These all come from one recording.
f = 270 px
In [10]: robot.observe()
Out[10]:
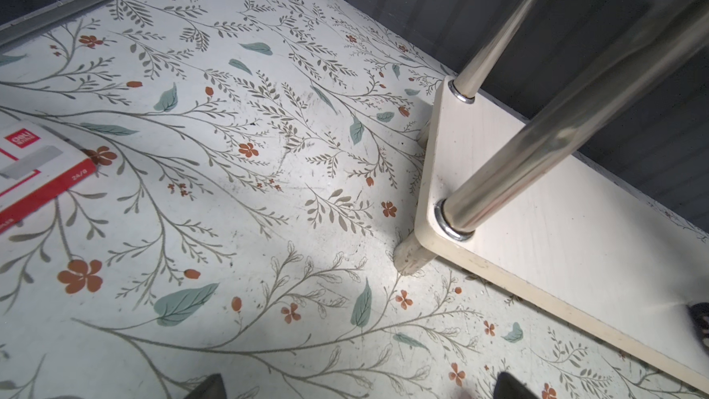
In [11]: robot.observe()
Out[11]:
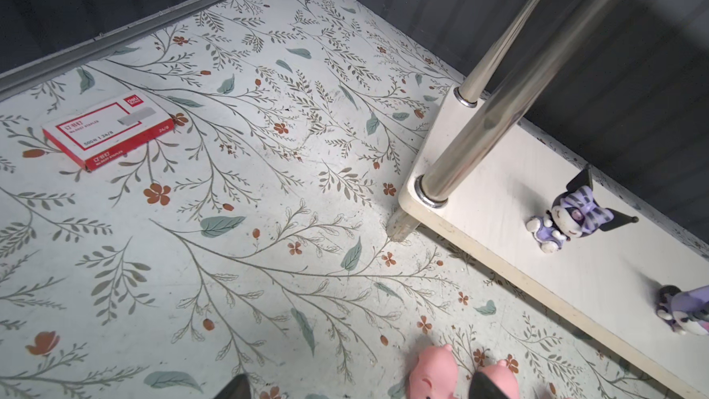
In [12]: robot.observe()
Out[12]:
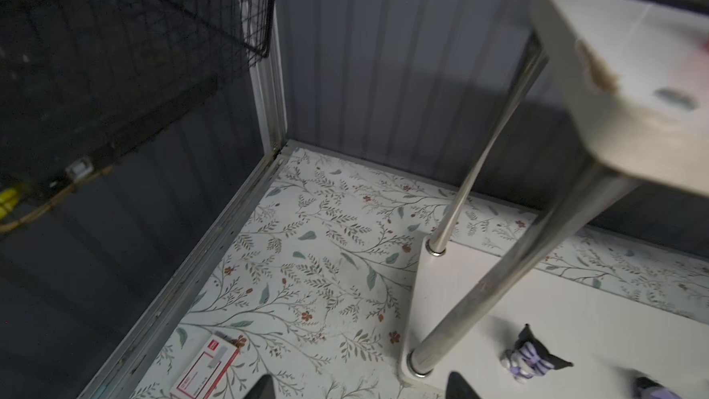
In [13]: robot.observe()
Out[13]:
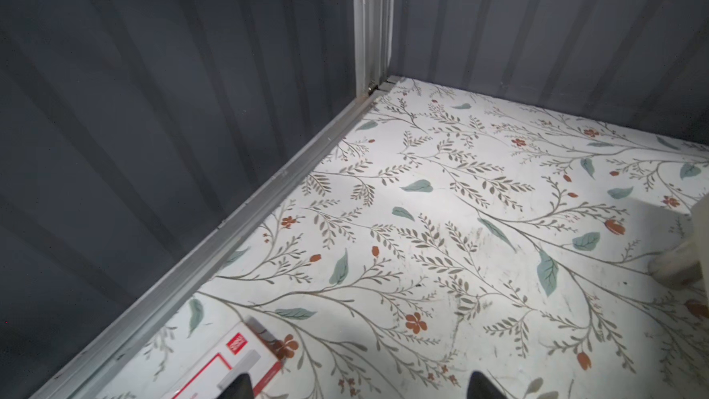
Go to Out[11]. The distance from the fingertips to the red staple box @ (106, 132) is 24.9cm.
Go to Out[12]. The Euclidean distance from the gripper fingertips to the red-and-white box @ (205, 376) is 30.7cm.
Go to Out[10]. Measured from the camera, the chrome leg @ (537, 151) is 12.1cm away.
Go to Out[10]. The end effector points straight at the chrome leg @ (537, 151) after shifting 8.1cm right and 6.4cm up.
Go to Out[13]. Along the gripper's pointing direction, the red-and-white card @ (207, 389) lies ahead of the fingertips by 4.3cm.
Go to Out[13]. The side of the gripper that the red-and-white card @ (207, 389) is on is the left.
